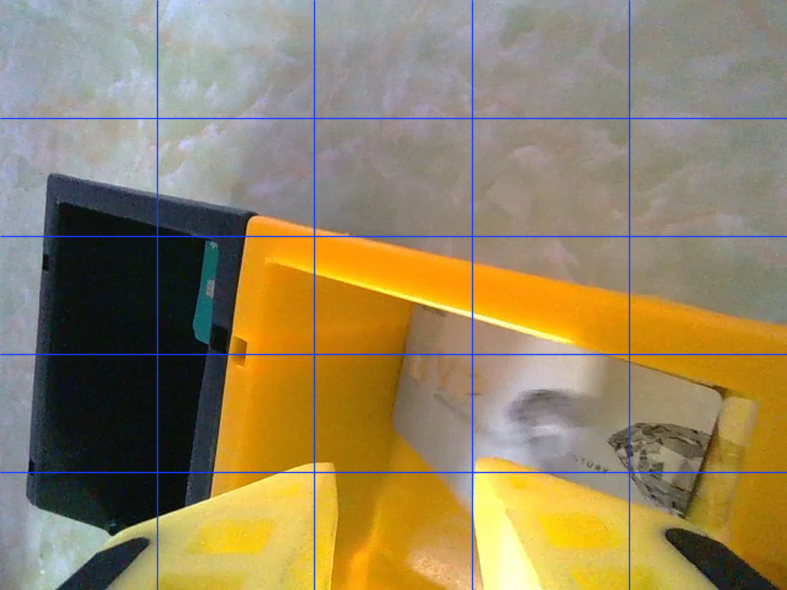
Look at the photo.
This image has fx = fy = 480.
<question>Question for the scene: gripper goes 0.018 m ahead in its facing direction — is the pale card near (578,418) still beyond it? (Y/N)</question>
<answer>Y</answer>
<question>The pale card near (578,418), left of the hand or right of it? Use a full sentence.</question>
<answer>In the photo, the pale card near (578,418) is found to the right of the gripper.</answer>
